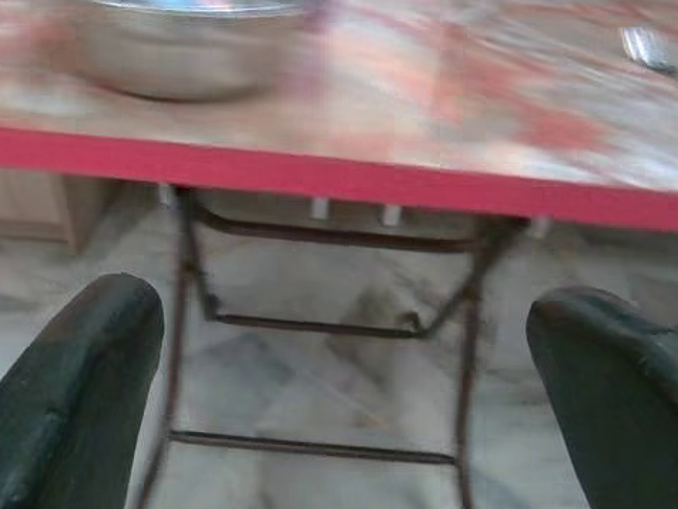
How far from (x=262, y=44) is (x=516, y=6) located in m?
0.419

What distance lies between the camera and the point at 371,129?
0.898 ft

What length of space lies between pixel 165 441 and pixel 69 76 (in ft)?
2.029

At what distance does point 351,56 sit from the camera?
1.195ft

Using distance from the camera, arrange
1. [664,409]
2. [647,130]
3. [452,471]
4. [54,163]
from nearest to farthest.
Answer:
[664,409], [54,163], [647,130], [452,471]

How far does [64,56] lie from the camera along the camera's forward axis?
0.307m

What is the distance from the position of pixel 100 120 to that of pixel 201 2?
108 mm

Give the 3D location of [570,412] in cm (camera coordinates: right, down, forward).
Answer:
(3.6, 2.5, 9.1)

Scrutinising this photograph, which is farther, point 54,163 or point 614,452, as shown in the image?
point 54,163

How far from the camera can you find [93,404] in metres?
0.068

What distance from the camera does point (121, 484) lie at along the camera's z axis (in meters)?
0.083

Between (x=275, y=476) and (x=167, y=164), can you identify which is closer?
(x=167, y=164)

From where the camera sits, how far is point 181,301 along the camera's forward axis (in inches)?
30.40

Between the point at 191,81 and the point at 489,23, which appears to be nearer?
the point at 191,81

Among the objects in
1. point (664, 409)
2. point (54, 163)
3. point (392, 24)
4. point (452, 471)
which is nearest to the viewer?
point (664, 409)

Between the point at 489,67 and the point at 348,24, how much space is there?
11.3 centimetres

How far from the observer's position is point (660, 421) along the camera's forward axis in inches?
2.76

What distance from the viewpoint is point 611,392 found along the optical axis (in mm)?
80

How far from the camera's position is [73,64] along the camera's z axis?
0.299 m

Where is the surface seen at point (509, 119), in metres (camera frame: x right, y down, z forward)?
(0.088, -0.070, 0.307)

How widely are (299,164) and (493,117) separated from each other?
0.119m

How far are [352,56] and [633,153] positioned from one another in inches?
6.70

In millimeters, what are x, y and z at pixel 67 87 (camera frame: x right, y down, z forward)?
(-129, -80, 273)
